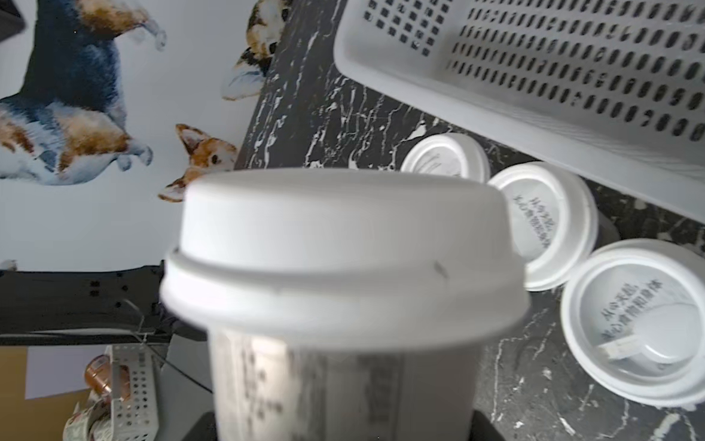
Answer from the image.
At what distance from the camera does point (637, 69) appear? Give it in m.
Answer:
0.275 m
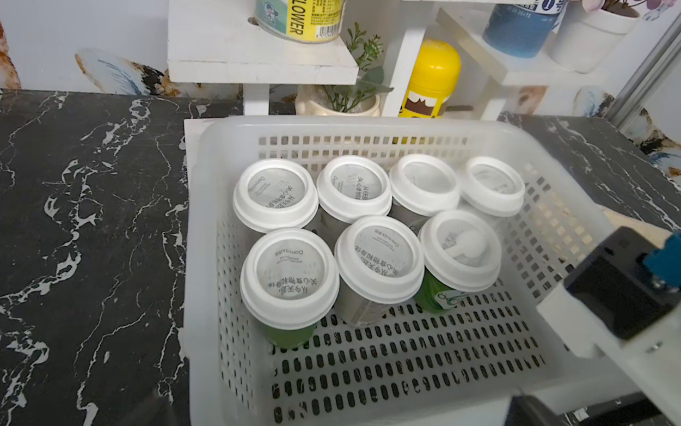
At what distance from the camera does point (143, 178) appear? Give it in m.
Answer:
0.401 m
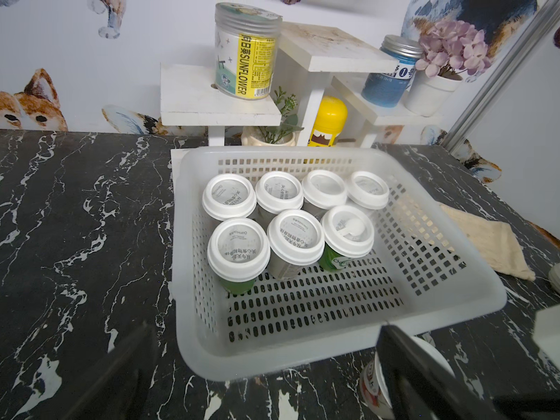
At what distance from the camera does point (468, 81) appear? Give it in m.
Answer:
0.622 m
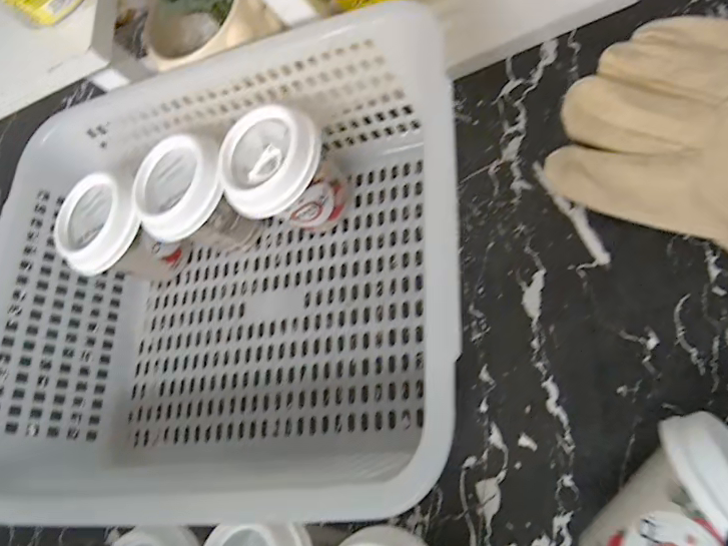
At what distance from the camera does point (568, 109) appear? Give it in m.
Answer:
0.413 m
